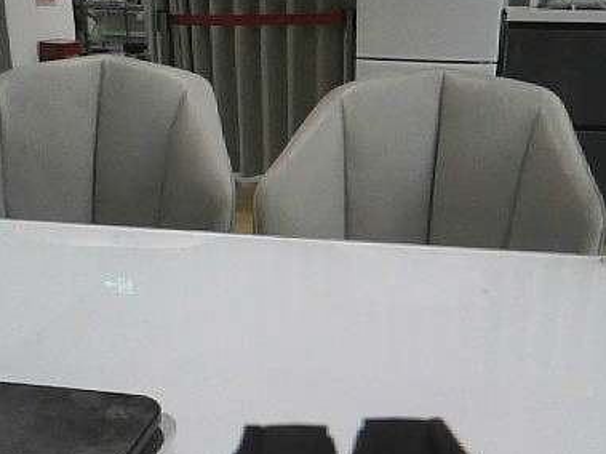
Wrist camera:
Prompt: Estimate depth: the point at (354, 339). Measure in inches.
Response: Approximately 25.3 inches.

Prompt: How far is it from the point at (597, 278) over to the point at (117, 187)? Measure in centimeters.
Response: Approximately 75.1 centimeters.

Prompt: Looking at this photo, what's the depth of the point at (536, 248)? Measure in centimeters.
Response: Approximately 105.1 centimeters.

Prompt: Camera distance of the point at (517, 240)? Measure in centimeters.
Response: Approximately 108.2 centimeters.

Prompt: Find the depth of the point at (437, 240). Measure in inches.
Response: Approximately 45.9 inches.

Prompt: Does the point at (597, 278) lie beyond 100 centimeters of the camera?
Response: No.

